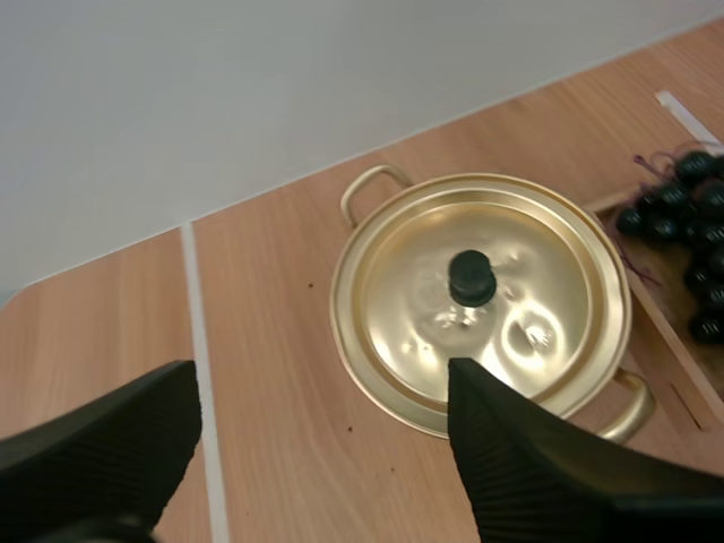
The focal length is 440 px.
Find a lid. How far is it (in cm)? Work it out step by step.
Position in the image: (498, 328)
Edge pixels: (332, 326), (624, 277)
Apparent size = sqrt((624 - 332)**2 + (326 - 277)**2) = 296 px
Physical size ~ 16.5 cm
Distance from the camera = focal length * physical size / apparent size = 440 * 16.5 / 296 = 24.5 cm
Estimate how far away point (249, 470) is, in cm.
31.3
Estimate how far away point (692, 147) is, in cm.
33.8
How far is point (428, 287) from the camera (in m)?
0.259
